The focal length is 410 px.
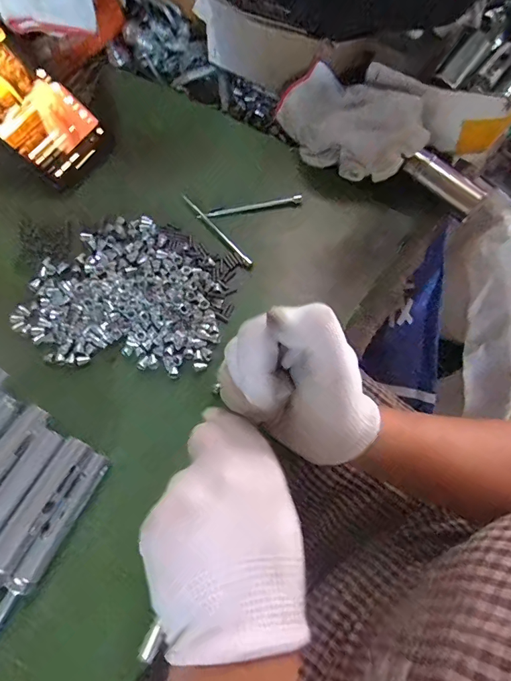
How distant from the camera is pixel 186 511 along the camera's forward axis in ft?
0.66

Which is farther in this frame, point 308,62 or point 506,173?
point 506,173

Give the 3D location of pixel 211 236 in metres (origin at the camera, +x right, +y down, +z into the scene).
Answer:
(-0.037, -0.088, 0.347)

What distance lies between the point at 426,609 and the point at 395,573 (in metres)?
0.11

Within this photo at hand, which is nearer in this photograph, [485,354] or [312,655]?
[312,655]

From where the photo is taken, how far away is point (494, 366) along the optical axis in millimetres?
539

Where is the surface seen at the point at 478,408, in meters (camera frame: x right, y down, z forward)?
(0.309, 0.094, 0.573)

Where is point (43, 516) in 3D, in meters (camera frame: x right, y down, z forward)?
(-0.129, 0.108, 0.253)

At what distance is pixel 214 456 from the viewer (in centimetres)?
21.8

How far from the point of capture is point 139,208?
0.35m

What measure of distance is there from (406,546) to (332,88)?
1.295ft

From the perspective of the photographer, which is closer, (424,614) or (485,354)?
(424,614)

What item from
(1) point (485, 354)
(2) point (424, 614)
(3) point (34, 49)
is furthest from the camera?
(1) point (485, 354)

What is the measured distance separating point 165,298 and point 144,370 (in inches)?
2.28

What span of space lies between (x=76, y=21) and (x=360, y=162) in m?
0.26

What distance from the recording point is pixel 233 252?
34.0 centimetres

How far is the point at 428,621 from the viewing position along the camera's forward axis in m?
0.22

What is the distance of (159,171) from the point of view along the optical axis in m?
0.36

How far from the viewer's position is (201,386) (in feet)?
1.01

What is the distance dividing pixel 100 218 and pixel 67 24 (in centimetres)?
15.7

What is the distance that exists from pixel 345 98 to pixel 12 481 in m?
0.37

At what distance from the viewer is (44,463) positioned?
26.5cm

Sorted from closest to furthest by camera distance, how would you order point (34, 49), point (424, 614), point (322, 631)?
point (424, 614)
point (322, 631)
point (34, 49)
